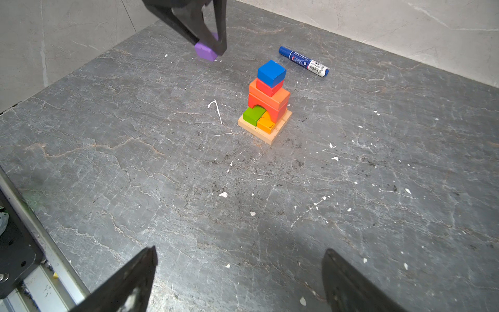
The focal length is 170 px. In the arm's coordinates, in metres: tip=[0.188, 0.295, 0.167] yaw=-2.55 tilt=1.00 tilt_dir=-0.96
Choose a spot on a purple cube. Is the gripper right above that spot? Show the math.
Purple cube: pixel (205, 52)
Where the gripper would land: (239, 262)
Error right in the picture ≈ -0.041 m
Error up in the picture ≈ 0.223 m
Picture right, in the arm's axes = (cos(yaw), sin(yaw)) = (cos(-2.55), sin(-2.55)) = (-0.830, -0.558)
Picture up, in the arm's axes = (-sin(yaw), cos(yaw)) = (0.558, -0.830)
Move = error right · picture right + error up · picture up = -0.041 · (-0.830, -0.558) + 0.223 · (0.558, -0.830) = (0.158, -0.162) m
Target = tip + move = (0.188, 0.295) + (0.158, -0.162) = (0.346, 0.133) m
Distance to move = √(0.158² + (-0.162)²) = 0.226 m
Lined up (within 0.02 m)? 0.226 ≥ 0.02, so no
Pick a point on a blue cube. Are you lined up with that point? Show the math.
Blue cube: pixel (271, 72)
Where the gripper would land: (239, 262)
Error right in the picture ≈ 0.049 m
Error up in the picture ≈ 0.218 m
Picture right, in the arm's axes = (cos(yaw), sin(yaw)) = (cos(-2.55), sin(-2.55)) = (-0.830, -0.558)
Picture up, in the arm's axes = (-sin(yaw), cos(yaw)) = (0.558, -0.830)
Move = error right · picture right + error up · picture up = 0.049 · (-0.830, -0.558) + 0.218 · (0.558, -0.830) = (0.081, -0.208) m
Target = tip + move = (0.188, 0.295) + (0.081, -0.208) = (0.269, 0.087) m
Distance to move = √(0.081² + (-0.208)²) = 0.223 m
Lined up (within 0.02 m)? 0.223 ≥ 0.02, so no
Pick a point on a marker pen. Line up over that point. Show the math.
Marker pen: pixel (316, 67)
Where the gripper would land: (239, 262)
Error right in the picture ≈ 0.174 m
Error up in the picture ≈ 0.349 m
Picture right, in the arm's axes = (cos(yaw), sin(yaw)) = (cos(-2.55), sin(-2.55)) = (-0.830, -0.558)
Picture up, in the arm's axes = (-sin(yaw), cos(yaw)) = (0.558, -0.830)
Move = error right · picture right + error up · picture up = 0.174 · (-0.830, -0.558) + 0.349 · (0.558, -0.830) = (0.050, -0.387) m
Target = tip + move = (0.188, 0.295) + (0.050, -0.387) = (0.238, -0.092) m
Distance to move = √(0.050² + (-0.387)²) = 0.390 m
Lined up already (within 0.02 m)? 0.390 ≥ 0.02, so no
